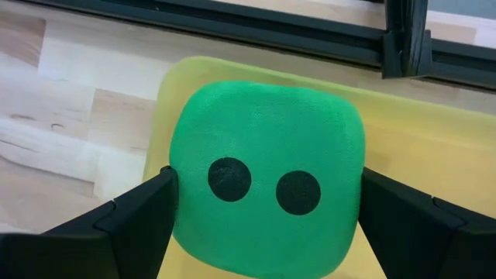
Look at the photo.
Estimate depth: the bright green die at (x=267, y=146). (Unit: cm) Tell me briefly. Depth: 9.7 centimetres.
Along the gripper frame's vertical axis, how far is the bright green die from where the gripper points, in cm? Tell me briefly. A correction of 1.9 centimetres up.
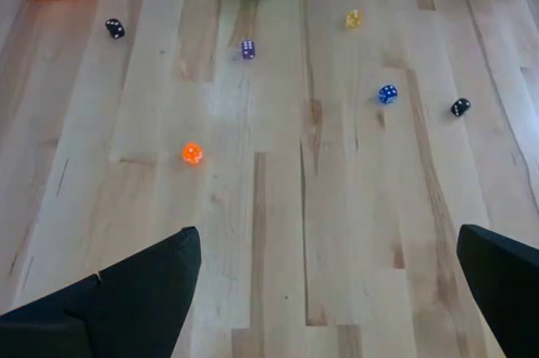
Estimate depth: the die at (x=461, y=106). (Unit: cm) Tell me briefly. Depth: 36.6 centimetres.
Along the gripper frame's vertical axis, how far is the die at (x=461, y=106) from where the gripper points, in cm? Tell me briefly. A correction of 0.6 centimetres up.
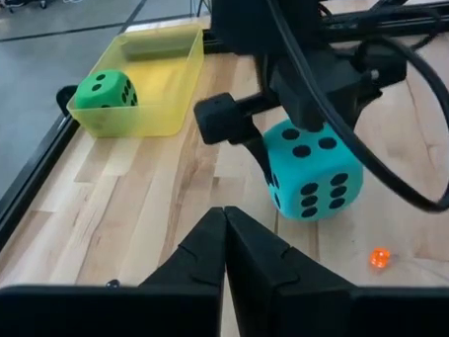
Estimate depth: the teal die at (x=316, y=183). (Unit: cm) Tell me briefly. Depth: 28.8 centimetres.
